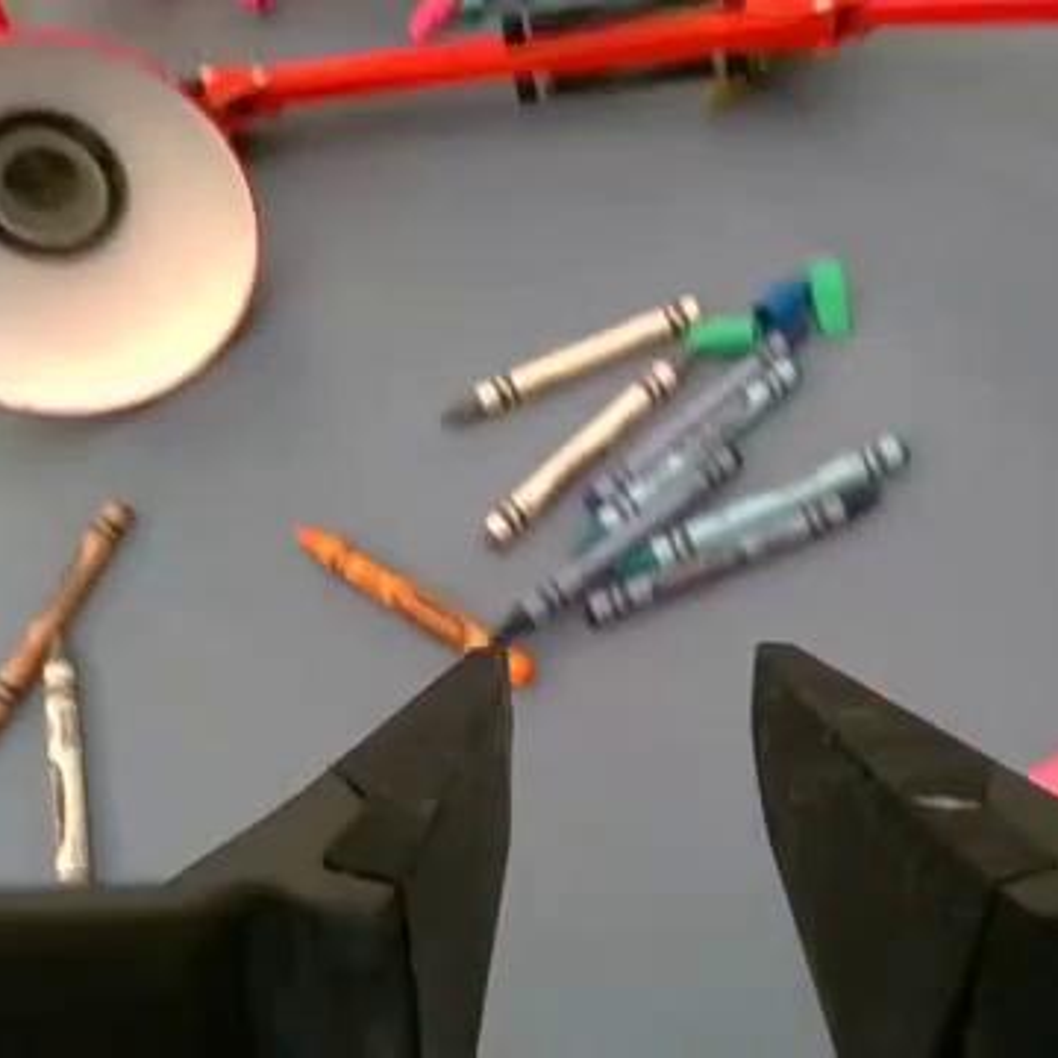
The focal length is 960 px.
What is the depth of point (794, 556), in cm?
27.3
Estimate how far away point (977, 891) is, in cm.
6.2
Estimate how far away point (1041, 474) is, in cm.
26.9
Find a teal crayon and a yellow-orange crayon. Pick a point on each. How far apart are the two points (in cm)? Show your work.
Teal crayon: pixel (868, 465), depth ~ 27.4 cm
Yellow-orange crayon: pixel (360, 571), depth ~ 29.2 cm
Offset across the image ~ 15.2 cm
Depth offset = 29.2 - 27.4 = 1.8 cm
Straight-line distance = sqrt(offset across the image**2 + depth offset**2) = sqrt(15.2**2 + 1.8**2) = 15.3 cm
